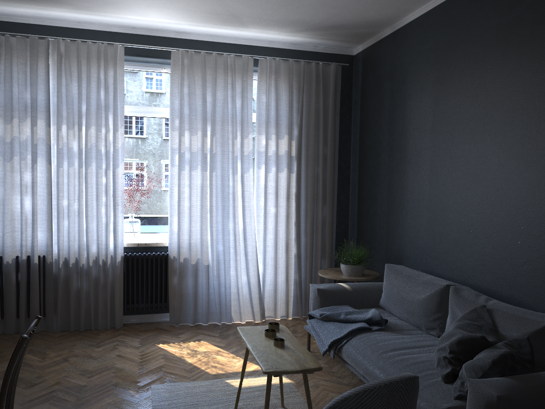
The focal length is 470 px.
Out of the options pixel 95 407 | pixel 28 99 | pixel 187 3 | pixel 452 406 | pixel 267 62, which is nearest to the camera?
pixel 452 406

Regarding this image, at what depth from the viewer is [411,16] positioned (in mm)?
4221

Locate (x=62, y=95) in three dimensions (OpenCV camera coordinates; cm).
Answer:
(-198, -110, 445)

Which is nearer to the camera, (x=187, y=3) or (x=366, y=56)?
(x=187, y=3)

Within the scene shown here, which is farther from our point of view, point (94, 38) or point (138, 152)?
point (138, 152)

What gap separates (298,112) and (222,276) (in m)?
1.92

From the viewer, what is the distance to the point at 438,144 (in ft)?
12.6

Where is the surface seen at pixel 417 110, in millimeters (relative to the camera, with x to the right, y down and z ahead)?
(1272, -890, 4140)

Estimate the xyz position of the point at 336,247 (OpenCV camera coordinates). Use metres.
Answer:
(0.74, 0.41, 5.47)

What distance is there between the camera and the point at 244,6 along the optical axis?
13.4 ft

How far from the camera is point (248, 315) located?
504cm

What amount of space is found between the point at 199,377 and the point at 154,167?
2423mm

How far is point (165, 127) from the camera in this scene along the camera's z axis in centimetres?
509

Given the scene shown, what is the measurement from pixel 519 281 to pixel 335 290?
4.85 feet

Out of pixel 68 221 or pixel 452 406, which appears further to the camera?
pixel 68 221

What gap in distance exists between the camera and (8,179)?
14.3 ft

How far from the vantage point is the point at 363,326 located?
339 centimetres

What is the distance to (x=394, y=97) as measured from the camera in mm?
4517

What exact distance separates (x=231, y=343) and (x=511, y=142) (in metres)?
2.83

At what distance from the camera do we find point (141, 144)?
16.5 ft

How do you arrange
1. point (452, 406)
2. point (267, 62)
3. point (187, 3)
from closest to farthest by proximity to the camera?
point (452, 406) < point (187, 3) < point (267, 62)

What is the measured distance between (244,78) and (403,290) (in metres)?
2.65

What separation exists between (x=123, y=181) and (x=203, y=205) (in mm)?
820
